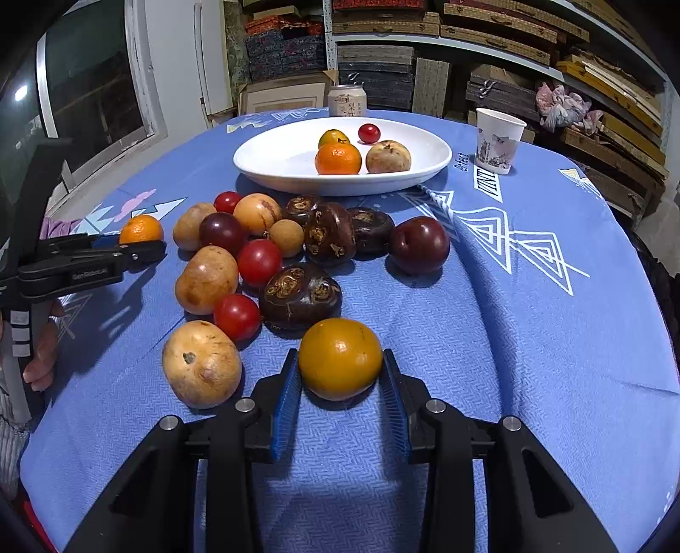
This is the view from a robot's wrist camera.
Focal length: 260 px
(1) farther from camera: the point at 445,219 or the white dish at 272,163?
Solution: The white dish at 272,163
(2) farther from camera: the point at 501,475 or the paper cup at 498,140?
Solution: The paper cup at 498,140
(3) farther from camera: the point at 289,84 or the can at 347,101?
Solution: The point at 289,84
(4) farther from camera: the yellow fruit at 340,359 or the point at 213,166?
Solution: The point at 213,166
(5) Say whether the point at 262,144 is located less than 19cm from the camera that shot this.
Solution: No
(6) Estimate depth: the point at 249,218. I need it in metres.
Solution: Around 0.191m
